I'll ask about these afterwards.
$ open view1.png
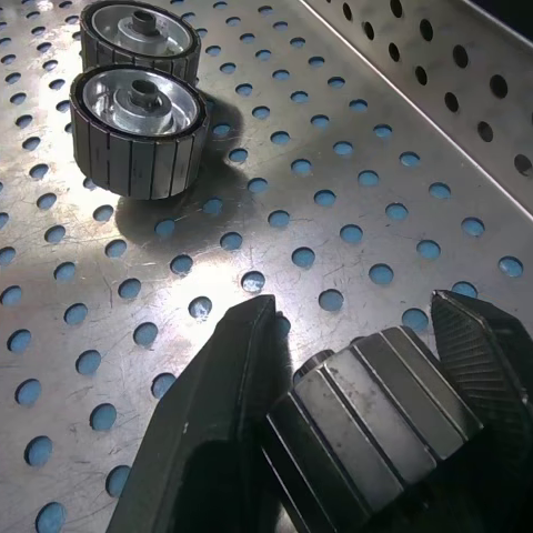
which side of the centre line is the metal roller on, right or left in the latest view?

left

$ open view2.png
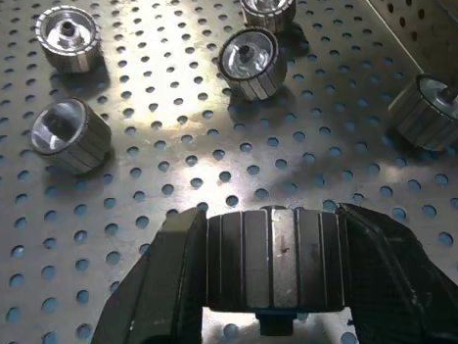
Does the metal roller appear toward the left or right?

right

